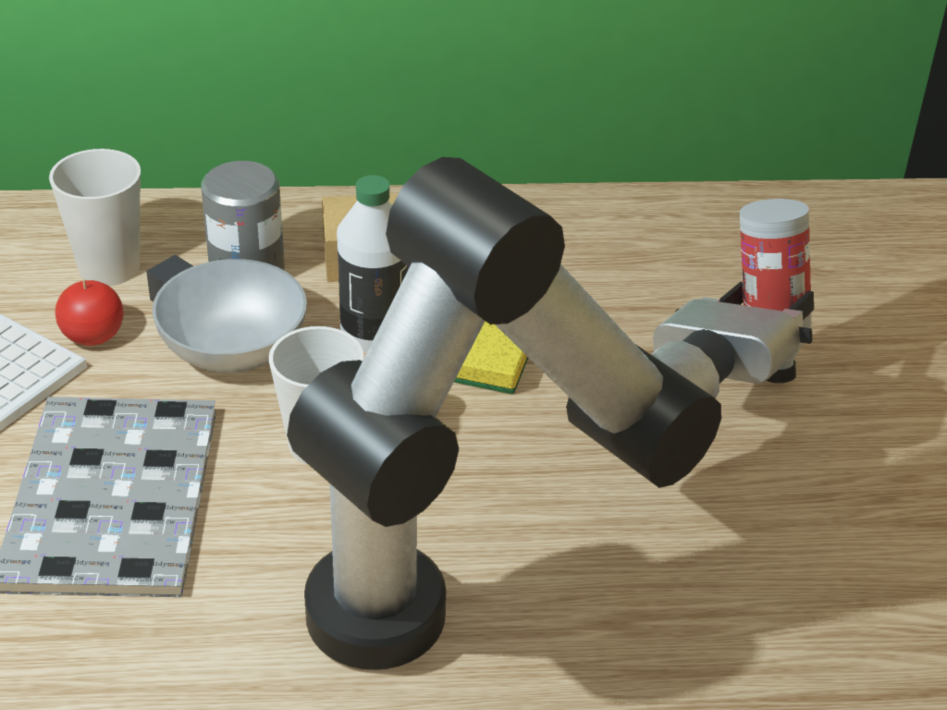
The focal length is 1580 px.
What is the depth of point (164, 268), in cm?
150.7
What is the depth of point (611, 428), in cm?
121.0
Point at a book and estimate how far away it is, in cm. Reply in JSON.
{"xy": [108, 498], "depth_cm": 130.5}
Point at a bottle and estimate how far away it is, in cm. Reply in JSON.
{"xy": [367, 263], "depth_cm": 140.9}
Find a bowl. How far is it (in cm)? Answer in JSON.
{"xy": [228, 313], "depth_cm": 150.4}
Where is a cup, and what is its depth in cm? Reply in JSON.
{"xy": [101, 218], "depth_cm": 147.9}
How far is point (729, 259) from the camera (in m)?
1.60
